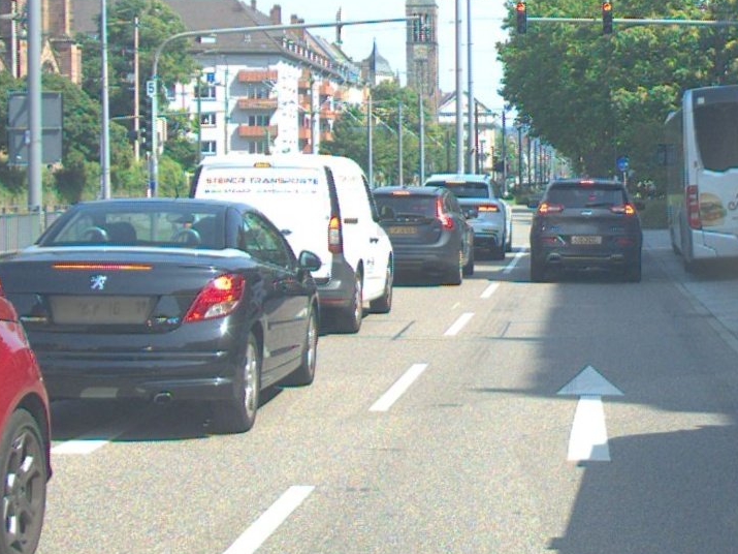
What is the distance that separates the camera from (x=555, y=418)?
36.2ft

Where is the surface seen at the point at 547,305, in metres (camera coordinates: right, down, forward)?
(2.31, 0.36, 21.68)

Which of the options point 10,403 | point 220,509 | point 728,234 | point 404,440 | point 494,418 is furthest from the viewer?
point 728,234

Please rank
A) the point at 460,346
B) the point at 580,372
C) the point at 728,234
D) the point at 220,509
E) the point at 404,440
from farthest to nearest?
the point at 728,234, the point at 460,346, the point at 580,372, the point at 404,440, the point at 220,509

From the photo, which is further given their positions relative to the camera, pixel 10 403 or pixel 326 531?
pixel 326 531

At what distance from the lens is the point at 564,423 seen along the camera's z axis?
10.9 metres

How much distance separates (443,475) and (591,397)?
3.47m

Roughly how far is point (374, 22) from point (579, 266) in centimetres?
1843

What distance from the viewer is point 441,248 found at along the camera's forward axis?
83.5 feet

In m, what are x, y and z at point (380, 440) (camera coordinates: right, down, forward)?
(0.07, 0.93, 10.14)

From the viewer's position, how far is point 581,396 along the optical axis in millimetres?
12272

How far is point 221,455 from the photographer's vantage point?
9854mm

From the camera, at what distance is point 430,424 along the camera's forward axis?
10889 millimetres

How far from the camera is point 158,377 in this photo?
33.5ft

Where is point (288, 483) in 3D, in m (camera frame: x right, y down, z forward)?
(-0.40, 1.00, 8.78)

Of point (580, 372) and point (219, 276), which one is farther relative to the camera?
point (580, 372)

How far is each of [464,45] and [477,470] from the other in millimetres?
67064

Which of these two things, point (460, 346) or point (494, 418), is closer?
point (494, 418)

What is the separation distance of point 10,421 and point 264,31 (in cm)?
3846

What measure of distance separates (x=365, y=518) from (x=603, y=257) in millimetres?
19103

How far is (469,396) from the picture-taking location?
1247cm

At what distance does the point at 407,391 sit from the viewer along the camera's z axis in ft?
41.7

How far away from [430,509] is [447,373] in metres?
5.82
